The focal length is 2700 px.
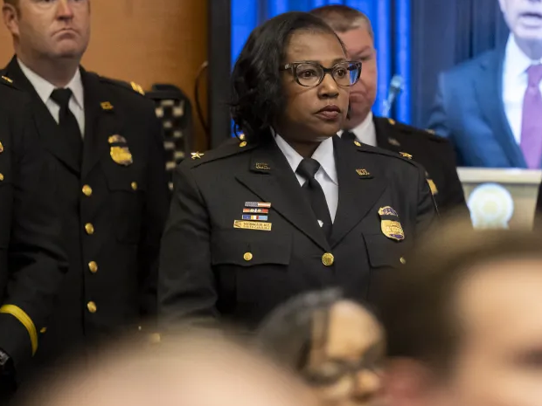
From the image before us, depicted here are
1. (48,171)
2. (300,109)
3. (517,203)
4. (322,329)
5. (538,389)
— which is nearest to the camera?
(538,389)

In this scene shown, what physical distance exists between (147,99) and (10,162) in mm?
1514

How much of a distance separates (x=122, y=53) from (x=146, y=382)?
8.52m

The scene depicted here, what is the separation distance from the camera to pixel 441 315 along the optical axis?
2.34 m

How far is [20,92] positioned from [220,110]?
224 centimetres

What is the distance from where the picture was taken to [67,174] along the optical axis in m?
7.84

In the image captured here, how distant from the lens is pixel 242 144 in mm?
6703

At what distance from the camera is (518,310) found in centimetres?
225

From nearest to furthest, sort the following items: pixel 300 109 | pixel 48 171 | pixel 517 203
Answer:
pixel 300 109
pixel 48 171
pixel 517 203

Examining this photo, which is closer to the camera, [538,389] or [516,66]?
[538,389]

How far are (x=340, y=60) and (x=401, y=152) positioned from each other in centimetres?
223

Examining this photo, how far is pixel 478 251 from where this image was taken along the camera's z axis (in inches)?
94.0

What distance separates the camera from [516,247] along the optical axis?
7.80 feet

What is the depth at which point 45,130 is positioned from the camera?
782 cm

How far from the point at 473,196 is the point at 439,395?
753 centimetres

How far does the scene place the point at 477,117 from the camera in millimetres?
9905

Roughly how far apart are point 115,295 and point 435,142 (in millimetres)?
1647

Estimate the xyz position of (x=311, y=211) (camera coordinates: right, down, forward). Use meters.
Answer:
(0.10, 0.02, 6.52)

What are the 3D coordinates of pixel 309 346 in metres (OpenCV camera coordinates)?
(0.05, 0.20, 3.72)

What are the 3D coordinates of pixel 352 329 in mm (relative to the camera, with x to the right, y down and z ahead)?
(112, 174, 3711)

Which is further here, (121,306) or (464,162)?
(464,162)

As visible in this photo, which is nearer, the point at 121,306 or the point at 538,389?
the point at 538,389

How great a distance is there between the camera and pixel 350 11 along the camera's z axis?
8445mm
